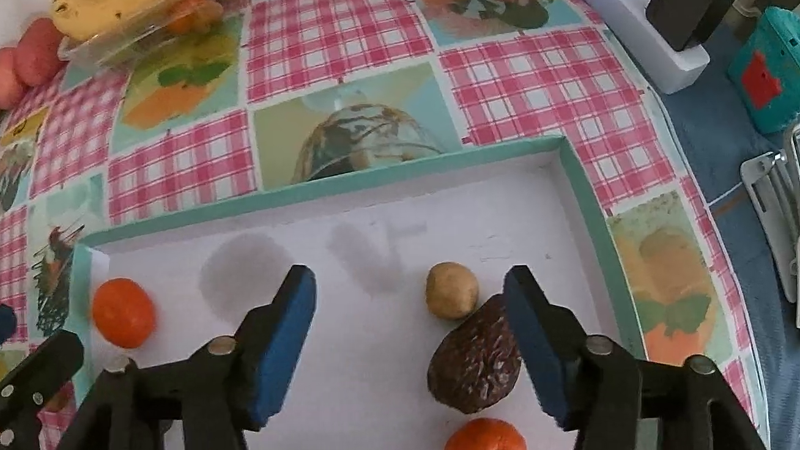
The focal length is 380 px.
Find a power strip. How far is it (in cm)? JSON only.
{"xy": [640, 32], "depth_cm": 21.8}
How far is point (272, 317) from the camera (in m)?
0.082
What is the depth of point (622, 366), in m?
0.061
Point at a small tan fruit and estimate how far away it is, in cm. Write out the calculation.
Pixel: (451, 290)
Edge pixels: (452, 261), (452, 321)
Span in the image = 321 - 261 = 60 px
Real span ≈ 2.6 cm
Distance from the camera = focal length · real span / span in the image = 380 · 2.6 / 60 = 16.5 cm
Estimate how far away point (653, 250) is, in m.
0.175
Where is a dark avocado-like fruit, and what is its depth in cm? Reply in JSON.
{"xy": [475, 362], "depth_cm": 13.2}
